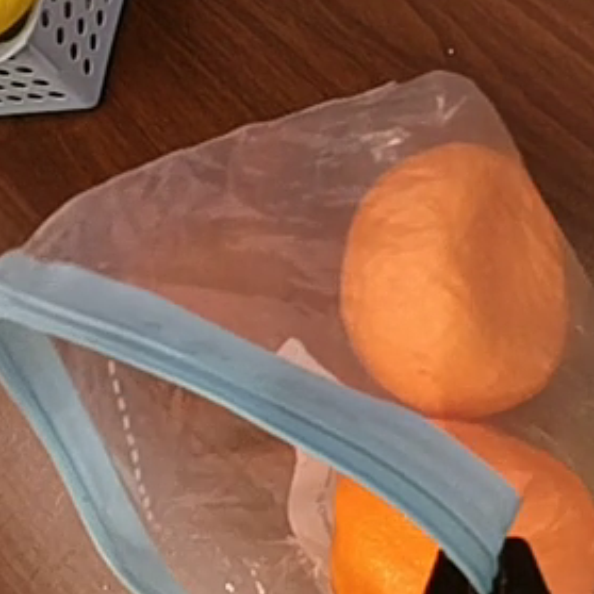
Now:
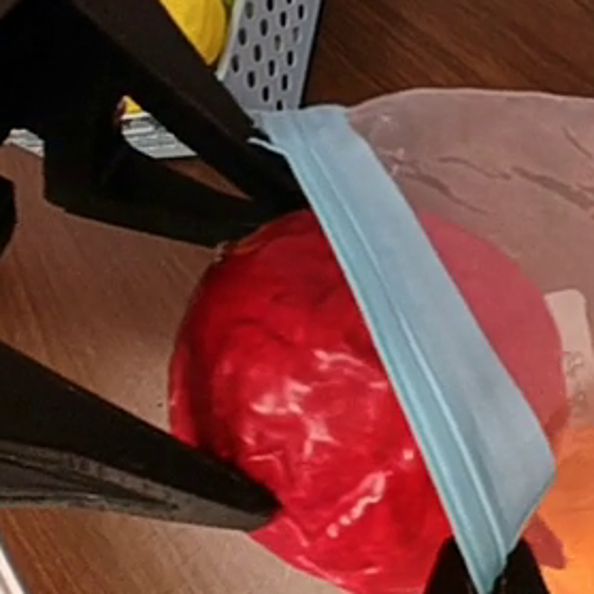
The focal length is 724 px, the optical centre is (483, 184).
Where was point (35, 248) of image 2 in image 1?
out of view
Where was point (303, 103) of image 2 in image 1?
[111, 62]
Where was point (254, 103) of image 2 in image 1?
[61, 59]
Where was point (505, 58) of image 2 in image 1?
[307, 23]
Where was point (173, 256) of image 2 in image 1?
out of view
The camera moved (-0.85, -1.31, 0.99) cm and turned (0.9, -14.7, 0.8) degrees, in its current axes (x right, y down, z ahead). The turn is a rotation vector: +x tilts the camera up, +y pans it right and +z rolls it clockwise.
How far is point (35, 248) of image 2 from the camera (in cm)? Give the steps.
Match in image 1: out of view, so can't triangulate
Depth ≈ 41.4 cm
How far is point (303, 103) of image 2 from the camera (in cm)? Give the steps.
Match in image 1: (111, 62)
Lens distortion: too large to triangulate
Depth ≈ 38.8 cm
